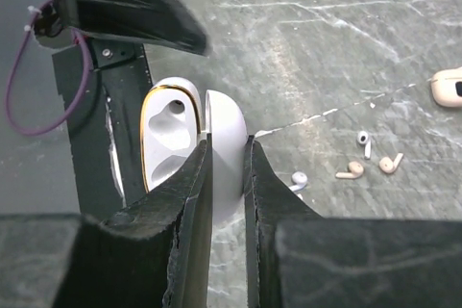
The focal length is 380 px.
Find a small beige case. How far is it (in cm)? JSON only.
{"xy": [457, 88], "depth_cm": 43.3}
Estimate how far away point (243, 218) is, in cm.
42.9
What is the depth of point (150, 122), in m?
0.15
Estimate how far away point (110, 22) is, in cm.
22.9
